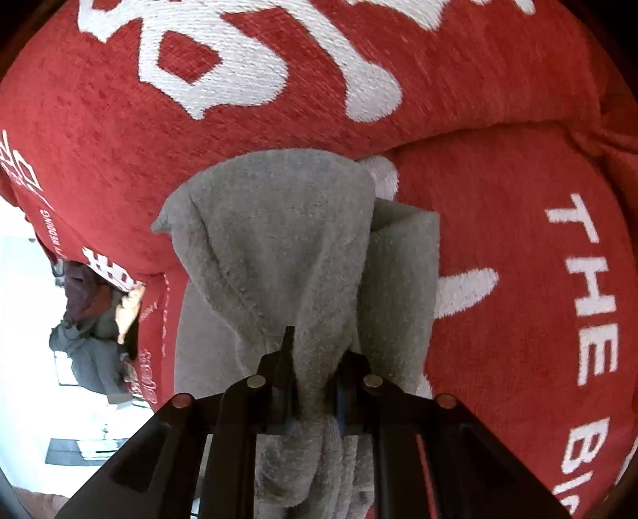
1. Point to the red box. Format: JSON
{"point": null}
2. Do you see a red blanket anywhere? Format: JSON
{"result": true}
3. I want to know how far the surface at column 168, row 318 is from the camera. (Unit: inches) Format: JSON
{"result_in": 18.0}
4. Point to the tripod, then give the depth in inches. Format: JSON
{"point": null, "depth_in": null}
5. depth from camera for the surface at column 318, row 96
(Unit: inches) Format: JSON
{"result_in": 3.4}
6. Distance of the grey cloth near column 287, row 239 from the lens? (Unit: inches) Format: JSON
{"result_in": 4.8}
